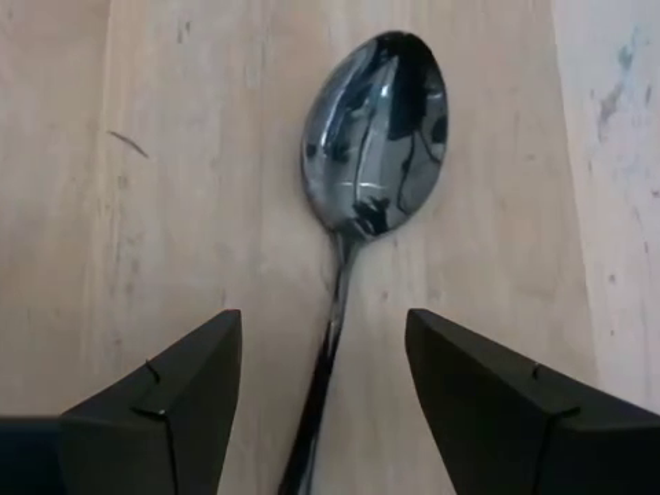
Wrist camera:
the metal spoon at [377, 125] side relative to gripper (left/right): right
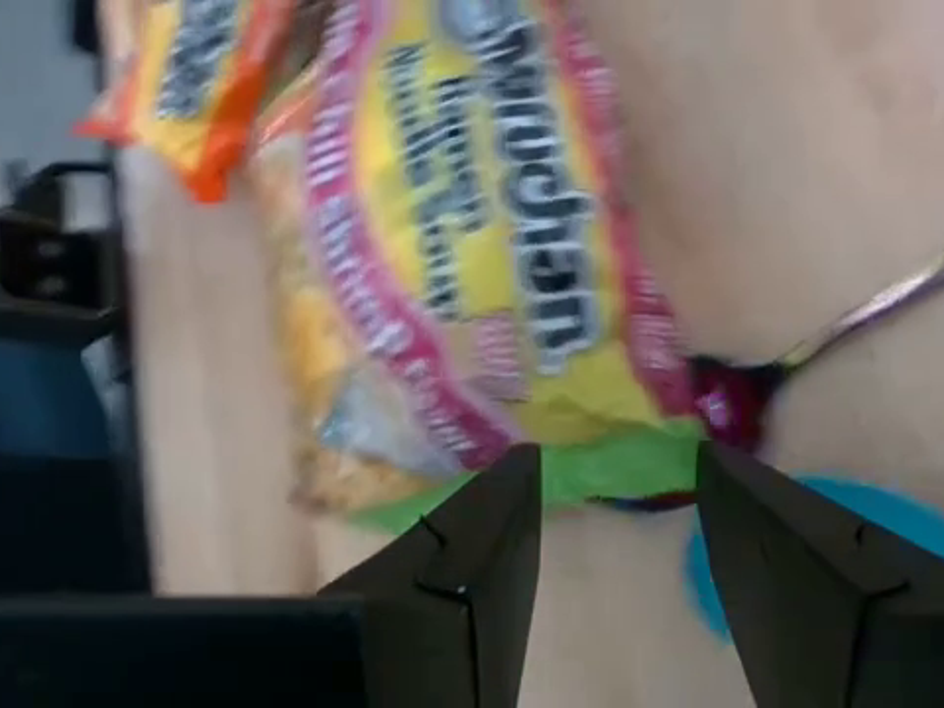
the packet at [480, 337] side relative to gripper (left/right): left
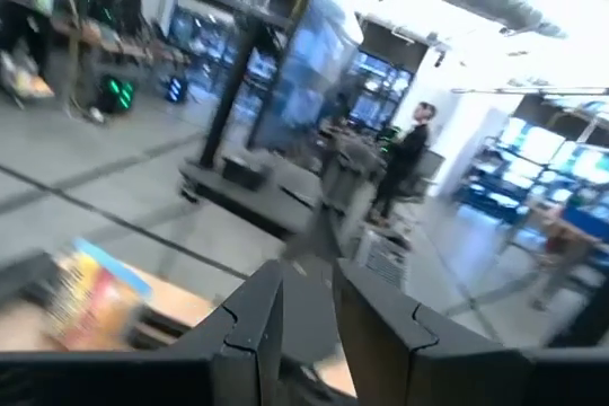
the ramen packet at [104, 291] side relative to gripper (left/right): left
